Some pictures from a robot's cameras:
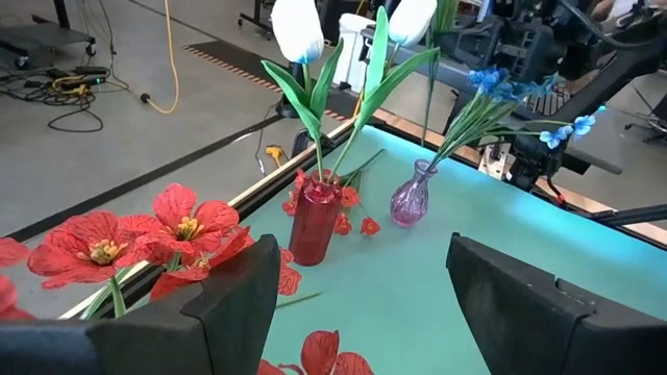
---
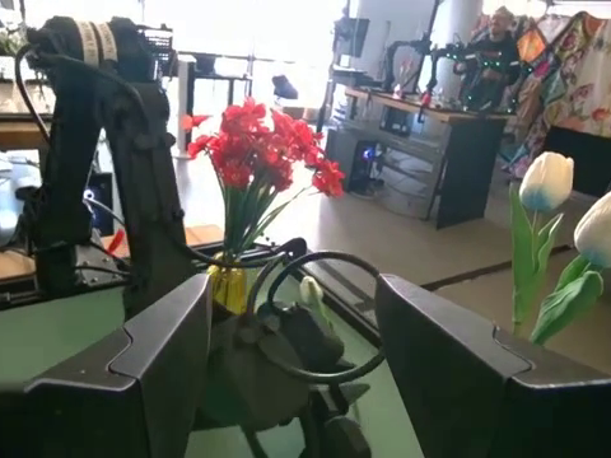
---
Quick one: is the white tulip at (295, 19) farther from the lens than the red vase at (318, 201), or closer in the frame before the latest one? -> Closer
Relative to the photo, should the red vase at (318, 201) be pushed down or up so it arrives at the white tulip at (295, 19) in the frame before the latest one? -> Up
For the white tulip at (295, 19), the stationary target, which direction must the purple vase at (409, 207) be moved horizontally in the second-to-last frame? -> Left
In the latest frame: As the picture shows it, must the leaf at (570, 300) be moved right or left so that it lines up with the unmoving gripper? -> Left
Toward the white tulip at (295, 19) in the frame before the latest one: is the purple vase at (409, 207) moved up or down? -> Up
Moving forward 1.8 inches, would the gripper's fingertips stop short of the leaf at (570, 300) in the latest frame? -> Yes
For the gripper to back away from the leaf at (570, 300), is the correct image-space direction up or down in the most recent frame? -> Up
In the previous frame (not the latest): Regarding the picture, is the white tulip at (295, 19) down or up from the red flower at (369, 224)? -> Up
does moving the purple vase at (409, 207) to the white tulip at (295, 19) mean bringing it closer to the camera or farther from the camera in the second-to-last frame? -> Closer
